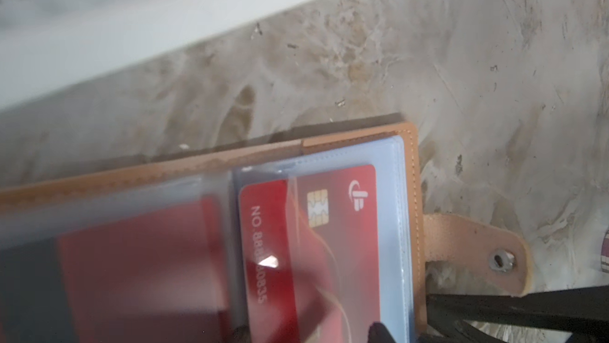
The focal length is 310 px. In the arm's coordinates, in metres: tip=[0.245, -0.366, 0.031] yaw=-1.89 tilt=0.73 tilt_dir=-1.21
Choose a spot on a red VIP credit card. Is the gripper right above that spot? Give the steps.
Red VIP credit card: pixel (307, 218)
Where the gripper would land: (300, 332)
Offset right in the image ≈ 0.002 m
Offset up in the image ≈ 0.033 m
Image right, in the arm's axes = (cos(yaw), sin(yaw)) = (cos(-1.89), sin(-1.89)) = (-0.314, -0.949)
Image up, in the arm's axes = (-sin(yaw), cos(yaw)) = (0.949, -0.314)
Move = offset right × image right + offset up × image up = 0.002 × (-0.314, -0.949) + 0.033 × (0.949, -0.314) = (0.031, -0.012) m
Goal = tip + move = (0.245, -0.366) + (0.031, -0.012) = (0.276, -0.378) m
Distance to move = √(0.031² + (-0.012)²) = 0.033 m
Lined up (within 0.02 m)? 0.033 ≥ 0.02, so no
